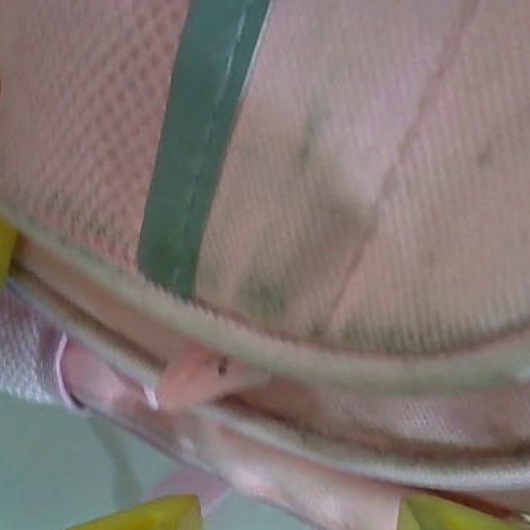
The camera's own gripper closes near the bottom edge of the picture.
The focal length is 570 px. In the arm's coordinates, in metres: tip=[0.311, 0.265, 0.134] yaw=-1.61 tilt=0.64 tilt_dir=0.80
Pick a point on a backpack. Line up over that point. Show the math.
Backpack: at (374, 235)
Where the gripper would land: (365, 479)
Offset right in the image: about 0.012 m
Offset up in the image: about 0.048 m
Image right, in the arm's axes = (cos(yaw), sin(yaw)) = (cos(-1.61), sin(-1.61)) = (-0.039, -0.999)
Image up, in the arm's axes = (-sin(yaw), cos(yaw)) = (0.999, -0.039)
Move = offset right * image right + offset up * image up = 0.012 * (-0.039, -0.999) + 0.048 * (0.999, -0.039) = (0.047, -0.014) m
Goal = tip + move = (0.311, 0.265) + (0.047, -0.014) = (0.358, 0.251) m
Length of the move = sqrt(0.047^2 + (-0.014)^2) = 0.049 m
Lined up to begin with (within 0.02 m)? 0.049 >= 0.02, so no
